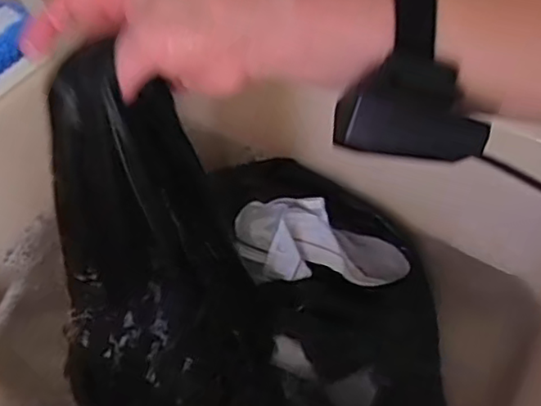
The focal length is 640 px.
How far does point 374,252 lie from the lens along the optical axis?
1.997 feet

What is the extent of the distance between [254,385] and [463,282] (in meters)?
0.218

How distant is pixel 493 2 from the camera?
0.322 m

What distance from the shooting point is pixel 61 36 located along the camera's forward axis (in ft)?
1.183

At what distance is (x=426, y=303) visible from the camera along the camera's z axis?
0.560 m

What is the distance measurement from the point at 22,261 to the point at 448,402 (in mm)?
381

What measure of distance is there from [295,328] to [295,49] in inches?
10.58

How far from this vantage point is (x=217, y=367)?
0.458m

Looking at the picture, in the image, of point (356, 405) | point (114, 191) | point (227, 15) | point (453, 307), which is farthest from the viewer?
point (453, 307)

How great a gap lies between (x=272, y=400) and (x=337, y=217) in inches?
7.76

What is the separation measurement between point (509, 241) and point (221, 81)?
34.3cm

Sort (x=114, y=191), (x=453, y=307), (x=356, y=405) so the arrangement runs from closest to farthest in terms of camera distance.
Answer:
(x=114, y=191), (x=356, y=405), (x=453, y=307)

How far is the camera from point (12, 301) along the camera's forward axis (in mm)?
531

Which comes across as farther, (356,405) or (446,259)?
(446,259)

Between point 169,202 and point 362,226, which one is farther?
point 362,226

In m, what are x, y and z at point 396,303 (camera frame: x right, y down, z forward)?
(0.107, 0.086, 0.550)

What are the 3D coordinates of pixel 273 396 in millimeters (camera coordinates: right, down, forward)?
(2, 150, 491)

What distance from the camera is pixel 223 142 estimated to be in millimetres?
649

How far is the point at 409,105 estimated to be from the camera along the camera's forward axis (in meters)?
0.307

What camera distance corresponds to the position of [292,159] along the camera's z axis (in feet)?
2.138

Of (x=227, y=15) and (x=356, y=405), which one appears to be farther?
(x=356, y=405)

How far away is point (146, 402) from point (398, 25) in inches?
12.32

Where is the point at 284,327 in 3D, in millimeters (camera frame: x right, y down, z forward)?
(11, 103, 525)
